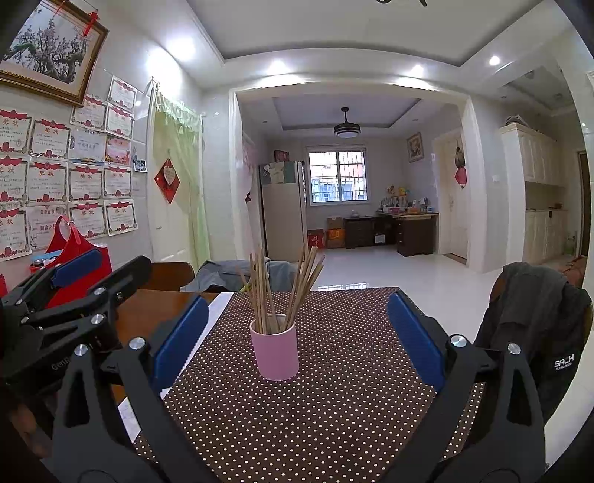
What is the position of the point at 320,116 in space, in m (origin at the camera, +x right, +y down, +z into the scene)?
(0.452, -2.055, 3.810)

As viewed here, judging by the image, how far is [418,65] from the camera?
1770 millimetres

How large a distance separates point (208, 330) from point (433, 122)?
13.815ft

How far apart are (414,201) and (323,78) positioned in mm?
2820

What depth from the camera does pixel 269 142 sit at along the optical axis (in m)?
4.593

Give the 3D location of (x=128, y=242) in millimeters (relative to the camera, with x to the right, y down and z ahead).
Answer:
(-1024, 80, 1136)

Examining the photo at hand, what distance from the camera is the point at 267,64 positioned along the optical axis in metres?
1.925

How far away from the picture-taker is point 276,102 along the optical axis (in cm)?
314.4

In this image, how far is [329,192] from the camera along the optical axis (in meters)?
4.791

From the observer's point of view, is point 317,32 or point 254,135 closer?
point 317,32

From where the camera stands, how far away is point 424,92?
2.155m

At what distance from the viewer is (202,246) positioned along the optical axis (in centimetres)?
227.2

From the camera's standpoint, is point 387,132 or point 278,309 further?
point 387,132

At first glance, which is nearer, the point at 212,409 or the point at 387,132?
the point at 212,409

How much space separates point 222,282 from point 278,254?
2964 millimetres

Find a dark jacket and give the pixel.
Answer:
(535, 334)

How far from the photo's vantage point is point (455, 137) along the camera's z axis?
266.8 cm

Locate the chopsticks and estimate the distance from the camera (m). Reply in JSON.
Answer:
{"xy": [299, 289], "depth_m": 0.372}

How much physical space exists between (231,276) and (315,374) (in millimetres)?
627
